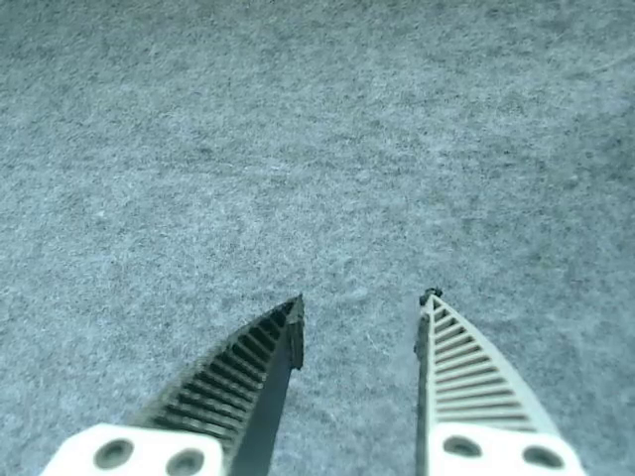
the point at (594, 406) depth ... 0.141 m.
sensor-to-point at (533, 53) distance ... 0.202 m.
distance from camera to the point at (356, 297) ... 0.172 m.
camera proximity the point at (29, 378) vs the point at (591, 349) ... The point at (591, 349).
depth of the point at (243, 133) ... 0.220 m.
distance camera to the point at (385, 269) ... 0.174 m.
